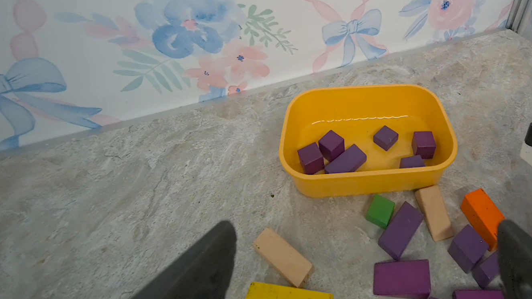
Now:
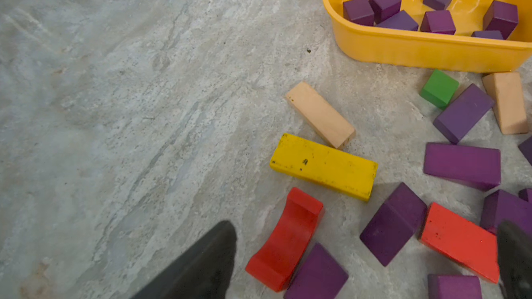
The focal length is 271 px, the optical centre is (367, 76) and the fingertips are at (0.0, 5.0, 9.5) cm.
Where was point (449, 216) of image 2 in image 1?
out of view
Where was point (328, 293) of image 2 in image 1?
out of view
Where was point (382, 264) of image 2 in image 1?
out of view
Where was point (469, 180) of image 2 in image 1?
[408, 293]
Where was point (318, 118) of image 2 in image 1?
[280, 260]
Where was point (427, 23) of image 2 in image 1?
[364, 155]
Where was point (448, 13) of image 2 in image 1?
[380, 145]
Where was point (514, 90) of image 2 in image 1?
[437, 201]
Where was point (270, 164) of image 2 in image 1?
out of view
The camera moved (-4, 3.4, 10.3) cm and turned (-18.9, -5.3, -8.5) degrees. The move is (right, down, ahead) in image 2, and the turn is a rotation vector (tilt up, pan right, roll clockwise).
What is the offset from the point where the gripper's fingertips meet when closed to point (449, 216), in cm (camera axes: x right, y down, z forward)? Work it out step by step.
Match in image 1: out of view, so can't triangulate
Depth by eye ≈ 21.6 cm
Right of the camera ≈ 6.5 cm
Down from the camera ≈ 10.5 cm
From the fingertips = (right, down, depth) − fingertips = (6.5, 10.5, 21.6) − (0.0, 5.0, 9.5) = (6.5, 5.5, 12.1) cm
If I closed now, would that point be between the fingertips? no
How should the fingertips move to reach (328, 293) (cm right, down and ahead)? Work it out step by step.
Match in image 1: out of view, so can't triangulate
Depth by eye ≈ 17.9 cm
Right of the camera ≈ -2.6 cm
Down from the camera ≈ 13.5 cm
From the fingertips = (right, down, depth) − fingertips = (-2.6, 13.5, 17.9) − (0.0, 5.0, 9.5) = (-2.6, 8.5, 8.4) cm
If I closed now, would that point be between the fingertips? no
